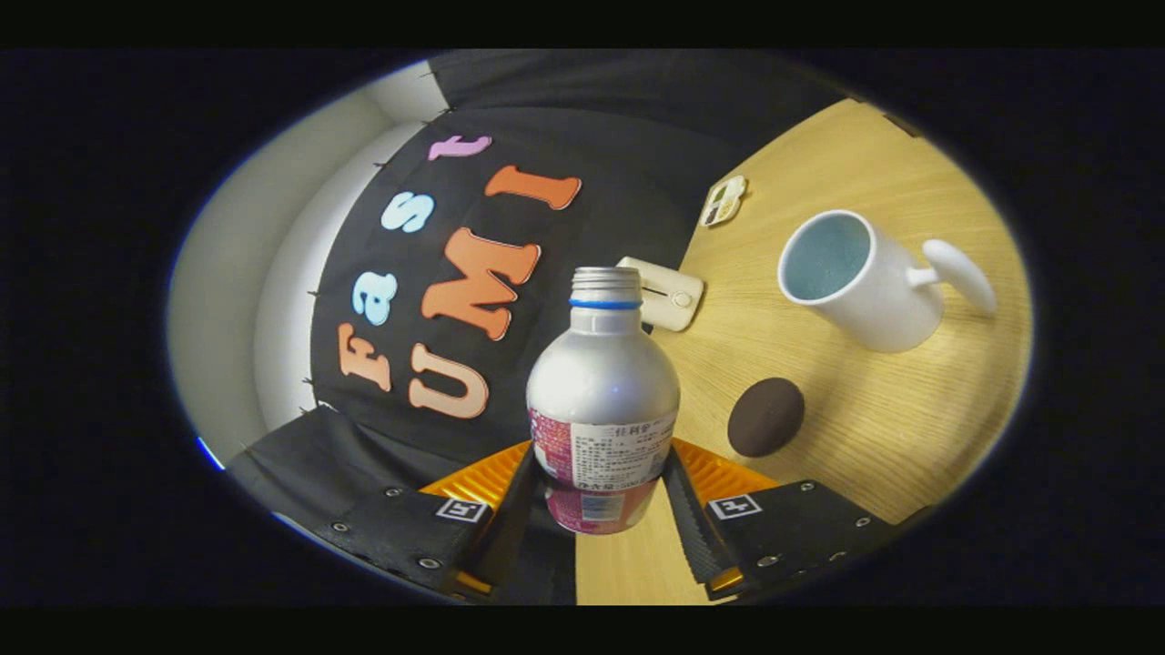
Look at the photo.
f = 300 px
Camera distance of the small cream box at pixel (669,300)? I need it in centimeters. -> 49.4 cm.
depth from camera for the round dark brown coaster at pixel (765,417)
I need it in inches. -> 10.4 in.
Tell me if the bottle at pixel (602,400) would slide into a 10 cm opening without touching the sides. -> Yes.
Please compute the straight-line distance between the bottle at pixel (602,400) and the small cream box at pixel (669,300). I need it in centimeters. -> 42.9 cm.
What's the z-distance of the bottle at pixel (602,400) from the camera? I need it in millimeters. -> 99 mm.
